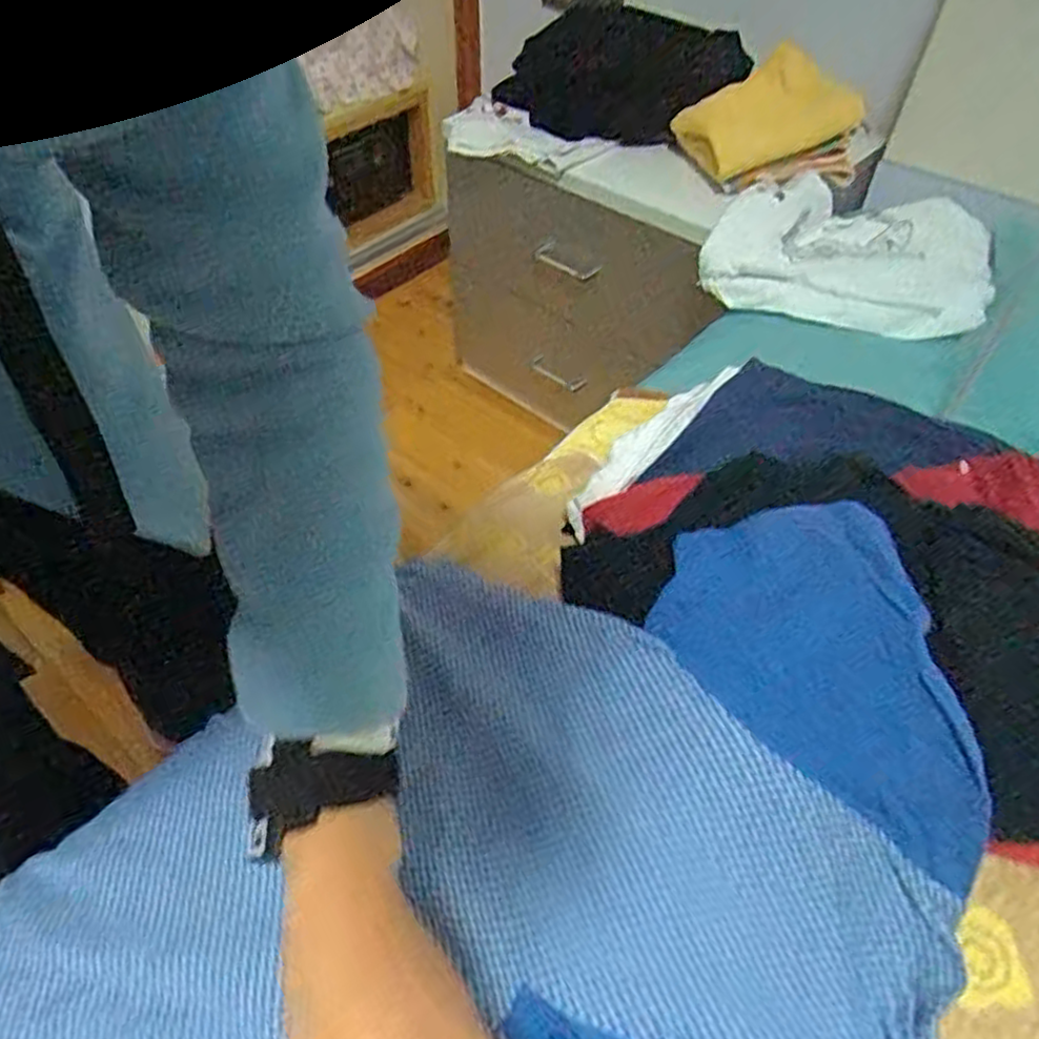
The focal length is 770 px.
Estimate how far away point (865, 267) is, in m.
0.869
